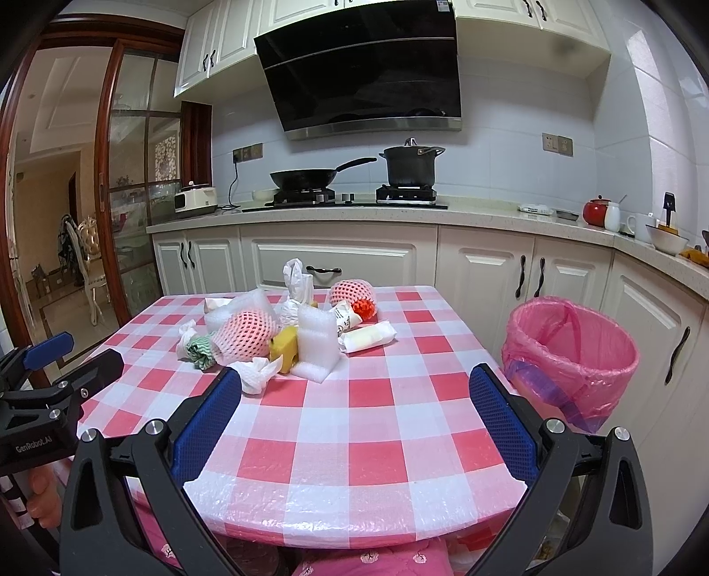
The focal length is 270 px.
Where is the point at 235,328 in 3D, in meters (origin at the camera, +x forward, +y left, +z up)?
(0.375, 0.178, -0.054)

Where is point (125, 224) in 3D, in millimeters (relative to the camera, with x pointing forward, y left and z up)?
(1170, 1393, 410)

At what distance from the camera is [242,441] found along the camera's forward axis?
10.09 inches

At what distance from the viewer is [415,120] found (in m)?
1.056

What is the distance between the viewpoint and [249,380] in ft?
1.045

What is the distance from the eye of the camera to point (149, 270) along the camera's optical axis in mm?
1416

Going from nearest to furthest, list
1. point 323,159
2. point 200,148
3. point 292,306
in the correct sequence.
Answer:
point 292,306
point 323,159
point 200,148

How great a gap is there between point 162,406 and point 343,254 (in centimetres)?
69.2

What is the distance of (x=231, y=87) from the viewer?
121.5 cm

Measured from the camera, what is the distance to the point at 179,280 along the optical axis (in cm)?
124.2

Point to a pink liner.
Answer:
[572,355]

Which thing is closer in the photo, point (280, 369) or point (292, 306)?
point (280, 369)

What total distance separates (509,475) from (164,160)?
213.2cm

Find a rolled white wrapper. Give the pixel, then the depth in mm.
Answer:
(368,338), 434 mm

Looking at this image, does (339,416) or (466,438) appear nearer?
(466,438)

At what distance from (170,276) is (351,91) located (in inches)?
52.64

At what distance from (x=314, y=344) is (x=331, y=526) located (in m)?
0.242

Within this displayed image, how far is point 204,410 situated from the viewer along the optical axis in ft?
0.249

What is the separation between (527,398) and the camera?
29.0 cm
